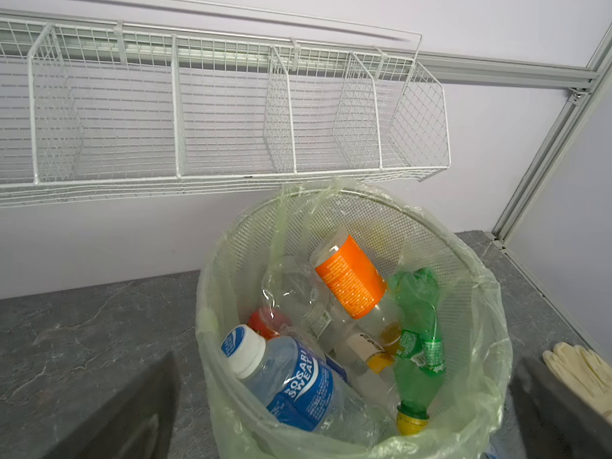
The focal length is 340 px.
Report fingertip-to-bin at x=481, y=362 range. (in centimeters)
The gap is 22.2 cm.
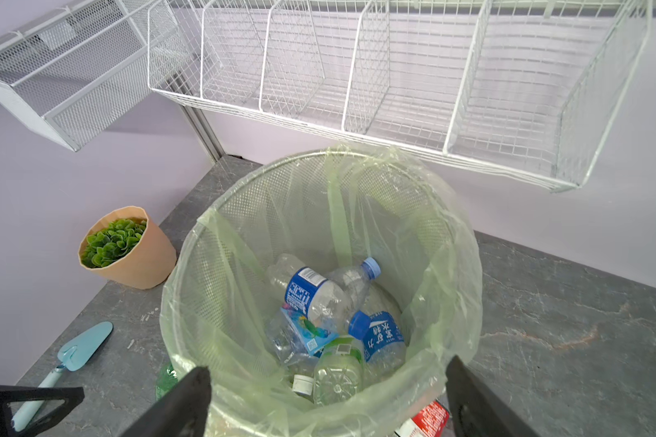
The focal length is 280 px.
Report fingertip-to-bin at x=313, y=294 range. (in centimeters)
The gap is 27.0 cm.
